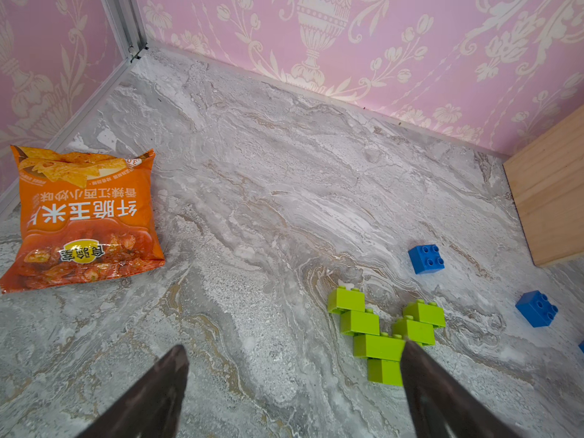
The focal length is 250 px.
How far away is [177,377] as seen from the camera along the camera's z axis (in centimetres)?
8.9

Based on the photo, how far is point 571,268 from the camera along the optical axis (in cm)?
39.0

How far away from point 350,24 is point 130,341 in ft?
1.608

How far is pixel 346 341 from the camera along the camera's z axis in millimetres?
275

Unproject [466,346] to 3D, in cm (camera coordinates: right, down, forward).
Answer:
(21.3, 14.6, 29.9)

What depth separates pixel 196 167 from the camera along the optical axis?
33.6 centimetres

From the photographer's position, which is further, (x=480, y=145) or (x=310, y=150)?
(x=480, y=145)

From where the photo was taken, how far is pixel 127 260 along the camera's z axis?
0.828 feet

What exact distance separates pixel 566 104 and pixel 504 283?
12.95 inches

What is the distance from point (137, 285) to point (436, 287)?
361 mm

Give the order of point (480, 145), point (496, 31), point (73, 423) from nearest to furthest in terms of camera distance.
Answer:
point (73, 423) → point (496, 31) → point (480, 145)

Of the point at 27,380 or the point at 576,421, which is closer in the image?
the point at 27,380

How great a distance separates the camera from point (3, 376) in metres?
0.210

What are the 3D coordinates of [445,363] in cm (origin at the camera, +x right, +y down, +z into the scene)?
(17.9, 15.7, 28.6)

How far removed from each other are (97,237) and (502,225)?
0.558 meters

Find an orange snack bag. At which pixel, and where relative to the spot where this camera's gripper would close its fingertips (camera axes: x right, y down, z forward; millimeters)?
(84,216), offset (-197, -51, 139)

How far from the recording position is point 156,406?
0.076 m

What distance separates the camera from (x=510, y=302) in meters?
0.340
